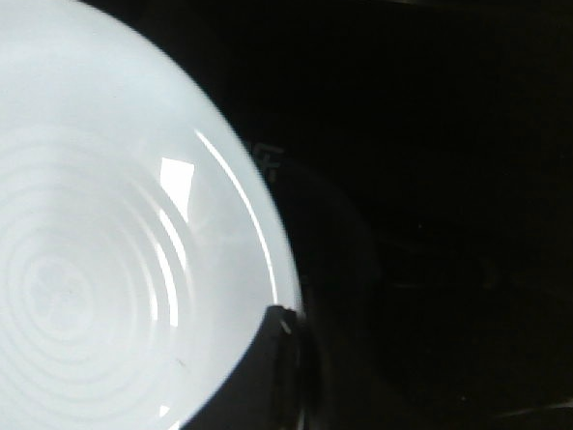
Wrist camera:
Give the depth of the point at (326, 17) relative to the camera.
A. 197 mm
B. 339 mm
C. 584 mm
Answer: A.
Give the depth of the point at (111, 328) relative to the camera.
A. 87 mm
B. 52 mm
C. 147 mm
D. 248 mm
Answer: C.
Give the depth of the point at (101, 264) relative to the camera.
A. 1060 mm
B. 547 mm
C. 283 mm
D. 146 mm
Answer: D.
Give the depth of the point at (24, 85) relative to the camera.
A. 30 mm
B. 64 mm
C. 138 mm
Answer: C.
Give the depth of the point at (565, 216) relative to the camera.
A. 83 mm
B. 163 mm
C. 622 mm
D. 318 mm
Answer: B.
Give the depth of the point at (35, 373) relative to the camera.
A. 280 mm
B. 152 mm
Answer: B.
